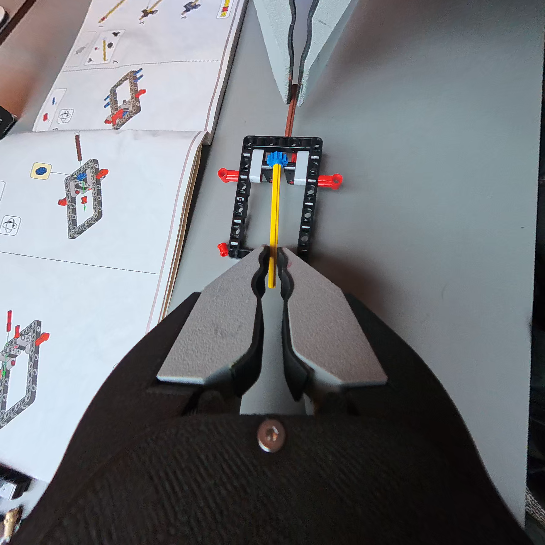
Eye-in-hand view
The surface at x=376, y=293 has a depth from the camera of 15.3 centimeters.
From the viewpoint of this photo, the surface at x=526, y=118 is 17.0 centimeters away.
Seen from the camera, the surface at x=25, y=38 lies at a depth of 29.3 centimeters.
The depth of the surface at x=42, y=43 is 28.4 centimeters.
The nearer to the camera, of the surface at x=62, y=211 and the surface at x=270, y=34, is the surface at x=270, y=34.
